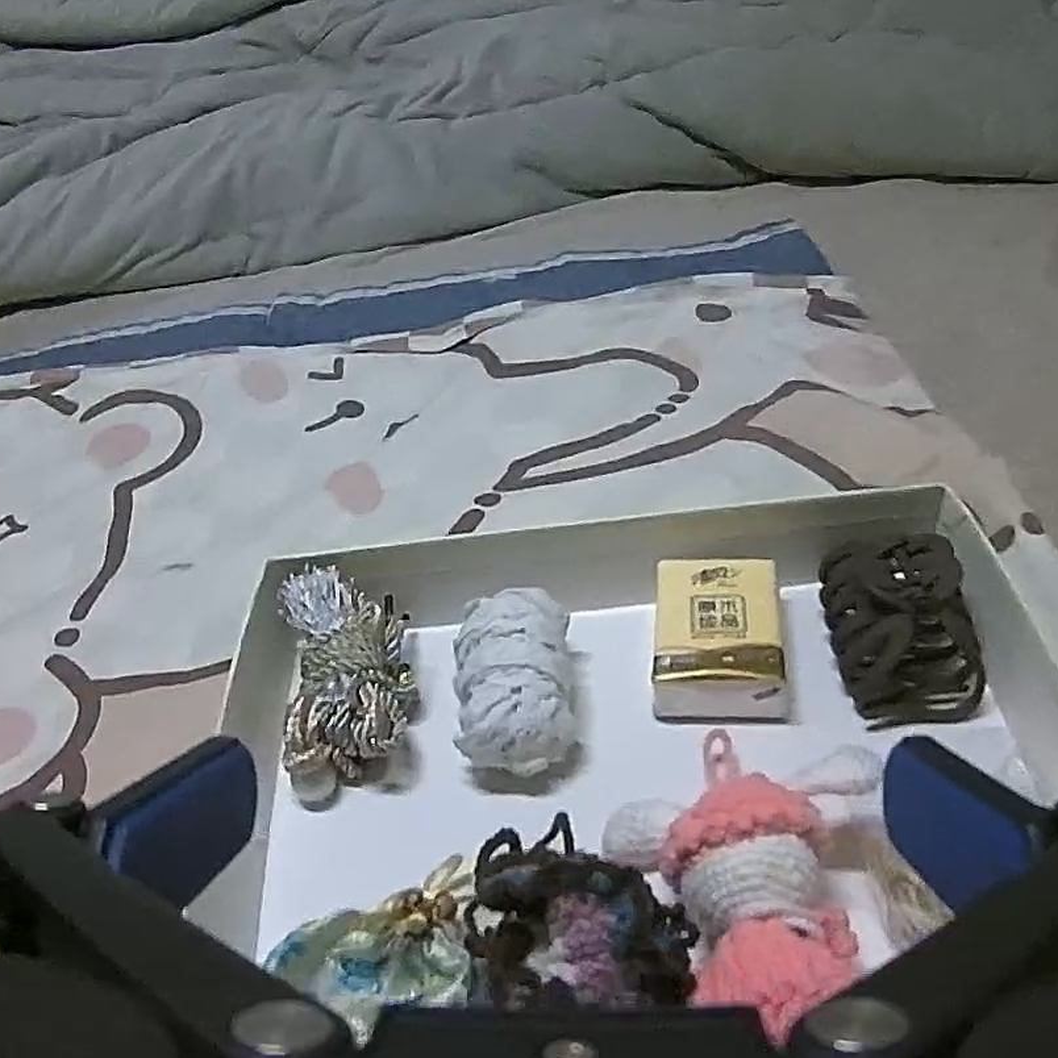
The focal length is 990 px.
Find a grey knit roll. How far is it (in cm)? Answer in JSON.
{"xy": [519, 690], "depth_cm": 36.8}
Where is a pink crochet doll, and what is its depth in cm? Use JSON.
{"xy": [755, 874], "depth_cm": 28.8}
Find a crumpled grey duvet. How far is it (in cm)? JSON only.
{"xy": [427, 91], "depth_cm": 80.5}
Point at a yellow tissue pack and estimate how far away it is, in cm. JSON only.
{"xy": [719, 640], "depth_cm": 39.7}
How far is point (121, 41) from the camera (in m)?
0.915
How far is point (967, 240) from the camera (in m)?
0.755
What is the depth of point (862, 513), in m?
0.439
